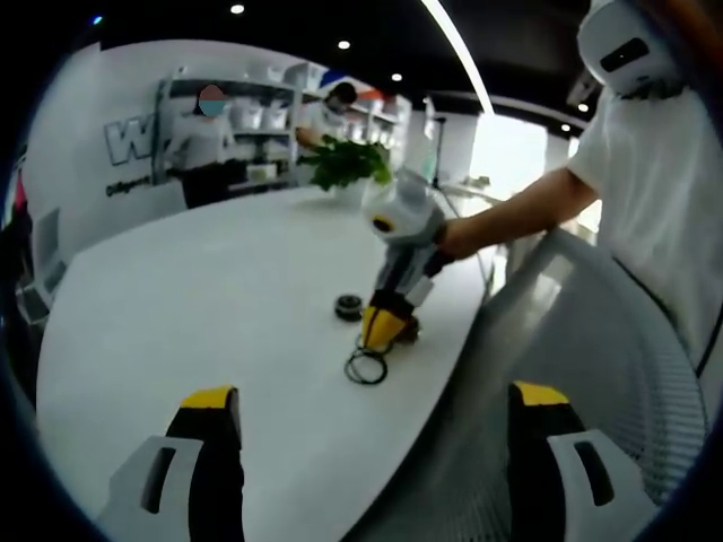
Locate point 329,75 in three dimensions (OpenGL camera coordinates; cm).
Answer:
(-58.9, 299.5, -258.4)

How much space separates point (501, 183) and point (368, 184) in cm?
460.6

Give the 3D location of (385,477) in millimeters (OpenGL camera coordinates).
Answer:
(13, -161, -144)

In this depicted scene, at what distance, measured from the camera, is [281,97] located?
210.5cm

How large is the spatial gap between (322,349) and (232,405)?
0.635 feet

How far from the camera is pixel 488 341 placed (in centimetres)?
29.7

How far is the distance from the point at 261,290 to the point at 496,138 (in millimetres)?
5473

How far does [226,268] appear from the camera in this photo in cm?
41.9

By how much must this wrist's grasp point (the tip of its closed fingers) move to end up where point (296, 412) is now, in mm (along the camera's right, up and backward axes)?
(-71, -68, -76)

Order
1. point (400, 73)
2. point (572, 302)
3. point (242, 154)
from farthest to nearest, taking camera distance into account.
point (400, 73)
point (242, 154)
point (572, 302)

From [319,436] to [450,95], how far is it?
5471mm

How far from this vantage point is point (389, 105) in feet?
11.545

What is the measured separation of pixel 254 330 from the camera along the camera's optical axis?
0.284m

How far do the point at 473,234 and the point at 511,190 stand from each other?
5.131 m

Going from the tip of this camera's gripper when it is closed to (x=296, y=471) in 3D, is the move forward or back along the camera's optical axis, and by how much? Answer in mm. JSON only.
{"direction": "forward", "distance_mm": 24}

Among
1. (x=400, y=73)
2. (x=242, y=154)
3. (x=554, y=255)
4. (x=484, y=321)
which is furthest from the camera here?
(x=400, y=73)

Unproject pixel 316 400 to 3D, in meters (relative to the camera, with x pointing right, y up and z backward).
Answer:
(-0.051, -0.119, -0.208)

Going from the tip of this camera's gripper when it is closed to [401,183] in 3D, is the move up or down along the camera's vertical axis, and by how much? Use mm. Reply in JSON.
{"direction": "up", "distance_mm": 154}

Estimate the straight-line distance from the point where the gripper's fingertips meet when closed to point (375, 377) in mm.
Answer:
135

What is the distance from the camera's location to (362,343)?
0.940 feet

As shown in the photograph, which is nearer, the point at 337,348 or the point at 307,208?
the point at 337,348

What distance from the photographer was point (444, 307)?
373mm

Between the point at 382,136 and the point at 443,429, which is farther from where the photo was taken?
the point at 382,136

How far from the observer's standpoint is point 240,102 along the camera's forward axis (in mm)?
1872

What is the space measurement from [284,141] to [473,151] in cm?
389.4

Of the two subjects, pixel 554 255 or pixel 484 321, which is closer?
pixel 554 255

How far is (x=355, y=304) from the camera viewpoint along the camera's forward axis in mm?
327
